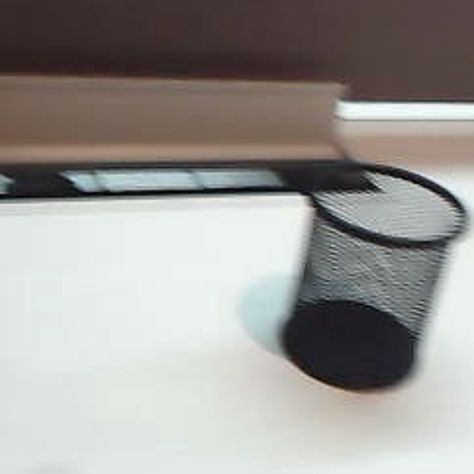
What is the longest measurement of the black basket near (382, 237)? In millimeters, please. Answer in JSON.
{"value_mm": 128}
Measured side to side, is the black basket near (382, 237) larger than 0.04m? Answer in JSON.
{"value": true}
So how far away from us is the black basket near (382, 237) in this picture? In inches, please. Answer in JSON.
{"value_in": 17.3}
